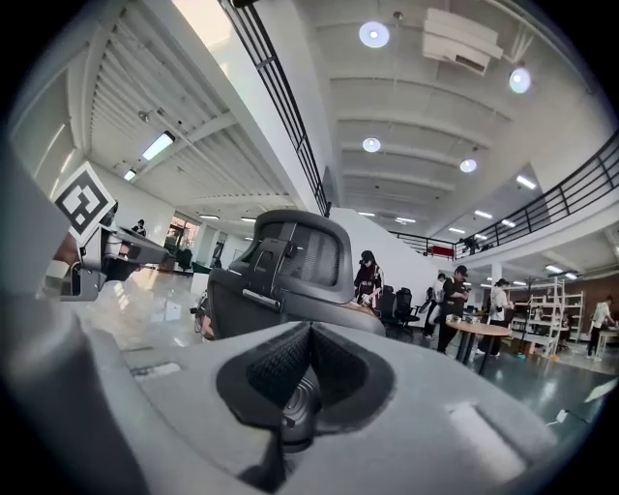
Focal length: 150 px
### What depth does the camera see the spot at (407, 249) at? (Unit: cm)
369.4 cm

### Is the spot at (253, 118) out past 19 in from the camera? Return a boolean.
true

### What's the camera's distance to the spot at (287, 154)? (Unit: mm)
1683 mm

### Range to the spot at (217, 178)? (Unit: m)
2.417 m

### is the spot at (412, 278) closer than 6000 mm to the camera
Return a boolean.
true

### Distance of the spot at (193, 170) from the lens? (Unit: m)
2.166 m

